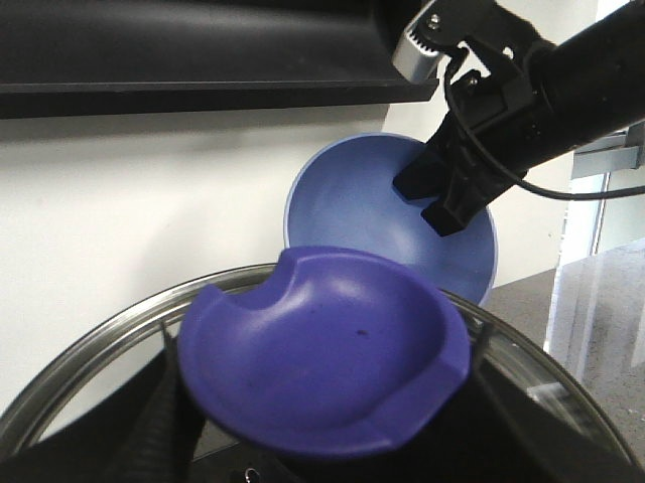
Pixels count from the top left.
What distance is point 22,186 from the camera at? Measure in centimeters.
40.7 cm
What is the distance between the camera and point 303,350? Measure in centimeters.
10.4 cm
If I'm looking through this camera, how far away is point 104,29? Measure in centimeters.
37.3 cm
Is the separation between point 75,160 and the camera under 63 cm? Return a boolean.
true
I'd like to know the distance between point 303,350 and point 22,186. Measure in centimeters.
39.1 cm
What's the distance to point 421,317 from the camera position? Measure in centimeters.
10.8 cm
